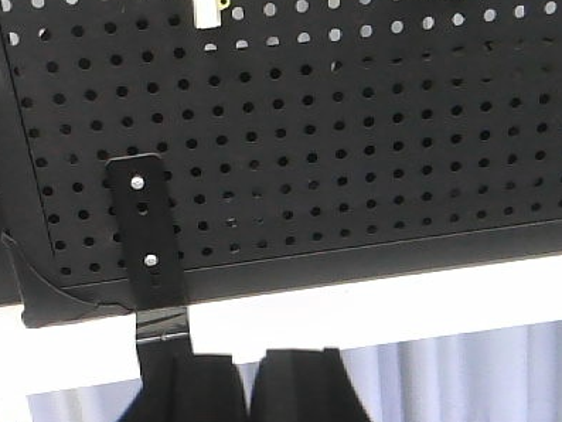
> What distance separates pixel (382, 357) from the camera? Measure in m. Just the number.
1.262
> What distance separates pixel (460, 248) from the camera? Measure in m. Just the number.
0.409
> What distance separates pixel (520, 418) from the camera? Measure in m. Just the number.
1.315
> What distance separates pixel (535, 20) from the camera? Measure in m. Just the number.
0.365
